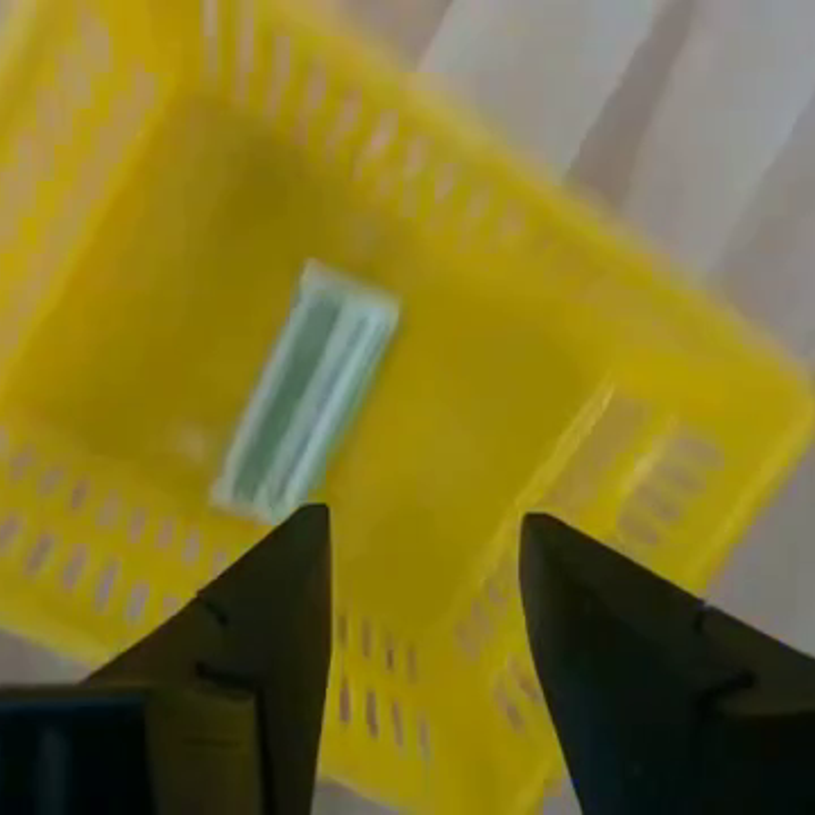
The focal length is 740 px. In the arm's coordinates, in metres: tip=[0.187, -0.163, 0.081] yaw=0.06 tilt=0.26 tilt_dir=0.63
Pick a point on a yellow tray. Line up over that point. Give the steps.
Yellow tray: pixel (193, 146)
Going straight down, the gripper lands at: (348, 434)
Error right in the image ≈ -0.033 m
Error up in the image ≈ 0.066 m
Image right, in the arm's axes = (cos(yaw), sin(yaw)) = (cos(0.06), sin(0.06)) = (0.998, 0.060)
Image up, in the arm's axes = (-sin(yaw), cos(yaw)) = (-0.060, 0.998)
Move = error right × image right + error up × image up = -0.033 × (0.998, 0.060) + 0.066 × (-0.060, 0.998) = (-0.037, 0.064) m
Target = tip + move = (0.187, -0.163) + (-0.037, 0.064) = (0.150, -0.099) m
Distance to move = √((-0.037)² + 0.064²) = 0.074 m
Already lined up (within 0.02 m)? 0.074 ≥ 0.02, so no
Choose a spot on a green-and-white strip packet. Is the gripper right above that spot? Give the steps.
Green-and-white strip packet: pixel (340, 327)
Going straight down, the gripper lands at: (348, 434)
Error right in the image ≈ -0.001 m
Error up in the image ≈ 0.026 m
Image right, in the arm's axes = (cos(yaw), sin(yaw)) = (cos(0.06), sin(0.06)) = (0.998, 0.060)
Image up, in the arm's axes = (-sin(yaw), cos(yaw)) = (-0.060, 0.998)
Move = error right × image right + error up × image up = -0.001 × (0.998, 0.060) + 0.026 × (-0.060, 0.998) = (-0.003, 0.026) m
Target = tip + move = (0.187, -0.163) + (-0.003, 0.026) = (0.184, -0.137) m
Distance to move = √((-0.003)² + 0.026²) = 0.026 m
Lined up (within 0.02 m)? 0.026 ≥ 0.02, so no
